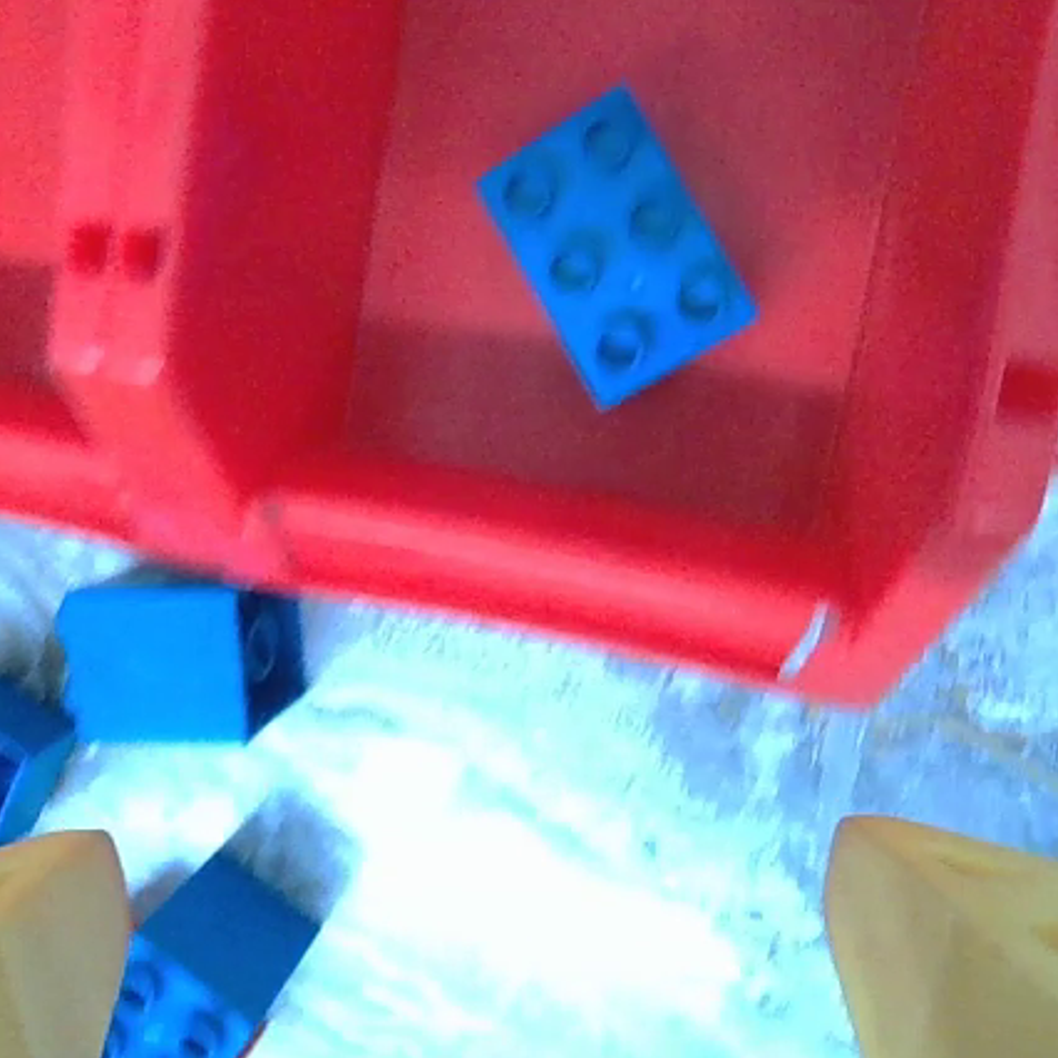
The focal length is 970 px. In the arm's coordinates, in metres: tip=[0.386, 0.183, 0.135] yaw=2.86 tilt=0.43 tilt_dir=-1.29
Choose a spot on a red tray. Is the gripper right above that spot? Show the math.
Red tray: pixel (78, 217)
Going straight down, the gripper lands at: (601, 629)
Error right in the image ~ -0.062 m
Error up in the image ~ 0.074 m
Image right, in the arm's axes = (cos(yaw), sin(yaw)) = (cos(2.86), sin(2.86)) = (-0.961, 0.278)
Image up, in the arm's axes = (-sin(yaw), cos(yaw)) = (-0.278, -0.961)
Move = error right * image right + error up * image up = -0.062 * (-0.961, 0.278) + 0.074 * (-0.278, -0.961) = (0.039, -0.088) m
Target = tip + move = (0.386, 0.183) + (0.039, -0.088) = (0.425, 0.095) m
Distance to move = sqrt(0.039**2 + (-0.088)**2) = 0.096 m
Lined up (within 0.02 m)? 0.096 >= 0.02, so no
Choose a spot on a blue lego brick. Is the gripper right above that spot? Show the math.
Blue lego brick: pixel (642, 291)
Going straight down, the gripper lands at: (601, 629)
Error right in the image ~ 0.011 m
Error up in the image ~ 0.068 m
Image right, in the arm's axes = (cos(yaw), sin(yaw)) = (cos(2.86), sin(2.86)) = (-0.961, 0.278)
Image up, in the arm's axes = (-sin(yaw), cos(yaw)) = (-0.278, -0.961)
Move = error right * image right + error up * image up = 0.011 * (-0.961, 0.278) + 0.068 * (-0.278, -0.961) = (-0.029, -0.062) m
Target = tip + move = (0.386, 0.183) + (-0.029, -0.062) = (0.357, 0.121) m
Distance to move = sqrt((-0.029)**2 + (-0.062)**2) = 0.068 m
Lined up (within 0.02 m)? 0.068 >= 0.02, so no
